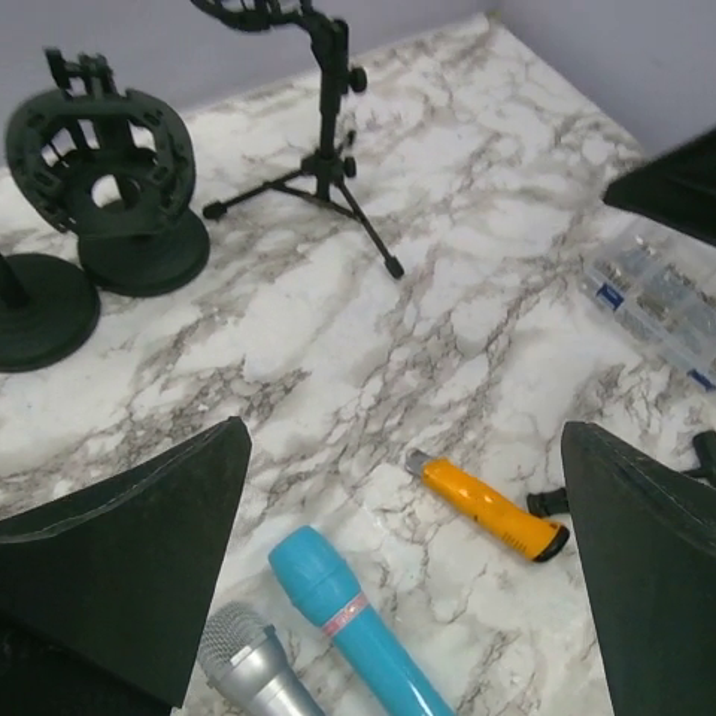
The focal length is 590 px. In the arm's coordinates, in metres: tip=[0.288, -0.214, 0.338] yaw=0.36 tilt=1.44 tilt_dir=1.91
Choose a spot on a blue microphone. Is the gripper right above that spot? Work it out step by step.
Blue microphone: pixel (318, 581)
Going straight down, the gripper lands at: (334, 617)
Offset right in the picture ≈ -0.013 m
Offset up in the picture ≈ 0.021 m
Picture right, in the arm's axes = (cos(yaw), sin(yaw)) = (cos(0.36), sin(0.36)) = (0.936, 0.352)
Picture up, in the arm's axes = (-sin(yaw), cos(yaw)) = (-0.352, 0.936)
Move = offset right × picture right + offset up × picture up = -0.013 × (0.936, 0.352) + 0.021 × (-0.352, 0.936) = (-0.020, 0.015) m
New position = tip + move = (0.288, -0.214) + (-0.020, 0.015) = (0.268, -0.199) m
Length of the move = √((-0.020)² + 0.015²) = 0.025 m
Lined up (within 0.02 m)? 0.025 ≥ 0.02, so no
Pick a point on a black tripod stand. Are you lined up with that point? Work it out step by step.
Black tripod stand: pixel (325, 164)
Going straight down, the gripper lands at: (334, 617)
Offset right in the picture ≈ -0.047 m
Offset up in the picture ≈ 0.379 m
Picture right, in the arm's axes = (cos(yaw), sin(yaw)) = (cos(0.36), sin(0.36)) = (0.936, 0.352)
Picture up, in the arm's axes = (-sin(yaw), cos(yaw)) = (-0.352, 0.936)
Move = offset right × picture right + offset up × picture up = -0.047 × (0.936, 0.352) + 0.379 × (-0.352, 0.936) = (-0.177, 0.338) m
New position = tip + move = (0.288, -0.214) + (-0.177, 0.338) = (0.111, 0.124) m
Length of the move = √((-0.177)² + 0.338²) = 0.382 m
Lined up (within 0.02 m)? 0.382 ≥ 0.02, so no
